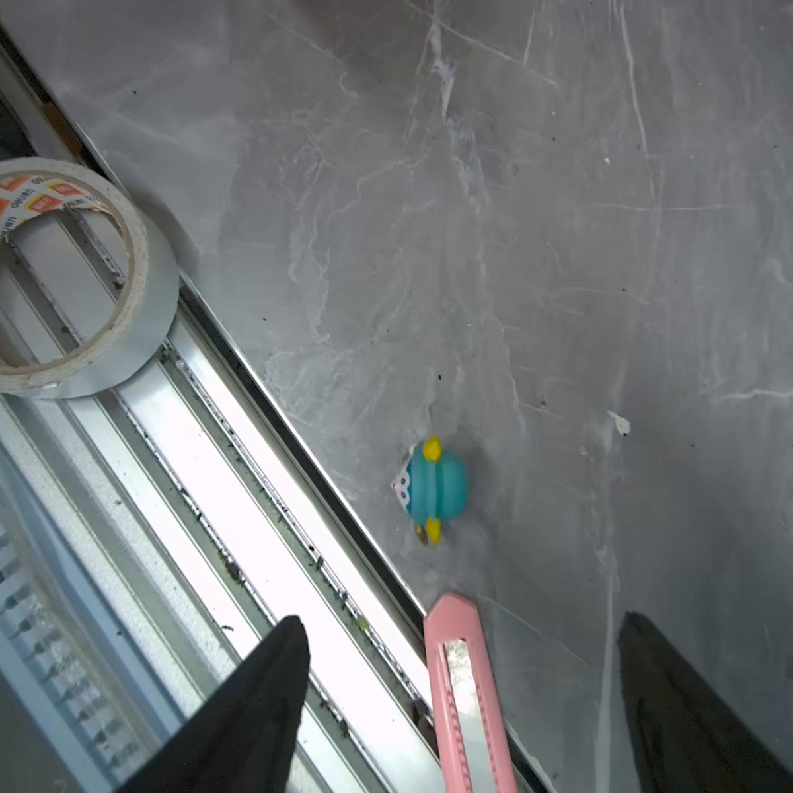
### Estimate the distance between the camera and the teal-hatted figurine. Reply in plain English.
Relative to the camera, the teal-hatted figurine sits at a depth of 16.2 cm.

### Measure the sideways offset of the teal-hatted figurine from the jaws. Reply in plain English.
For the fingers to line up with the teal-hatted figurine, the hand should shift 1.1 cm to the left.

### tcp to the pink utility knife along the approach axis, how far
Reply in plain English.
The fingertips would draw even with the pink utility knife after a forward move of 5.3 cm.

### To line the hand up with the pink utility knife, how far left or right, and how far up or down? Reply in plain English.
Lining the jaws up with the pink utility knife requires a translation of 0.1 cm to the left and 10.7 cm down.

